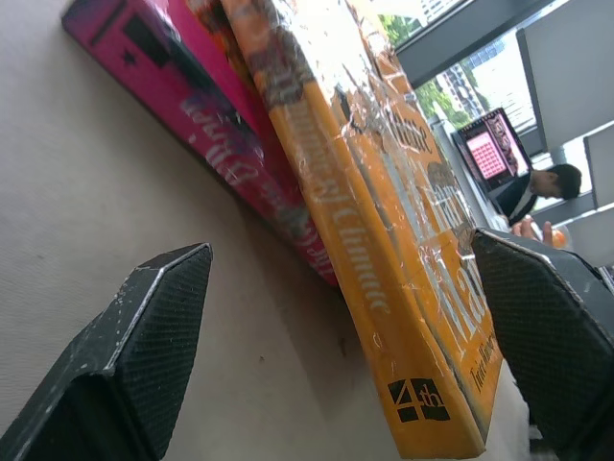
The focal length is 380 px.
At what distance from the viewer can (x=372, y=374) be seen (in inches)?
4.61

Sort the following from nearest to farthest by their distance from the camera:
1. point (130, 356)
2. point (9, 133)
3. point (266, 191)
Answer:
point (130, 356)
point (9, 133)
point (266, 191)

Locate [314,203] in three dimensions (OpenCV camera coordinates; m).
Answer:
(0.002, -0.009, 0.121)

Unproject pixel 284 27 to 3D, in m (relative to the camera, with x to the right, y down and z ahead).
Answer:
(-0.007, -0.067, 0.124)

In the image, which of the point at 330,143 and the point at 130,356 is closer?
the point at 130,356

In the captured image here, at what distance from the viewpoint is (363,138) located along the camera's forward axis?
13.3cm

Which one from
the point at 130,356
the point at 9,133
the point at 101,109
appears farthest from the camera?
the point at 101,109

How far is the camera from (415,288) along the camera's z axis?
117 mm

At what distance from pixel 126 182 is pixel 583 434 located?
117mm

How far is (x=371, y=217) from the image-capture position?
11.7 centimetres

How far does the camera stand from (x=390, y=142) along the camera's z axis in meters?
0.157

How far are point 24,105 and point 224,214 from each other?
0.063 metres

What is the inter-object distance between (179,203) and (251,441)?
7.3cm

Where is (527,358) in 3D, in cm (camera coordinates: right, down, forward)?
(4.4, 2.5, 7.5)

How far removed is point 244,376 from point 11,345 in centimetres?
5.9

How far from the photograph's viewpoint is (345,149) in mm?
119

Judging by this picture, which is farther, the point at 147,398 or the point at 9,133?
the point at 9,133

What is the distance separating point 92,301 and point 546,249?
0.100 m

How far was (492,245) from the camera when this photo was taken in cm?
8.8

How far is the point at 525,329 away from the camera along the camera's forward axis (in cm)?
7.6

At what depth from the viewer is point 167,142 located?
0.124 m

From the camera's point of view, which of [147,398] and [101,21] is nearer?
[147,398]

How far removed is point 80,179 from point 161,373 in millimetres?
58
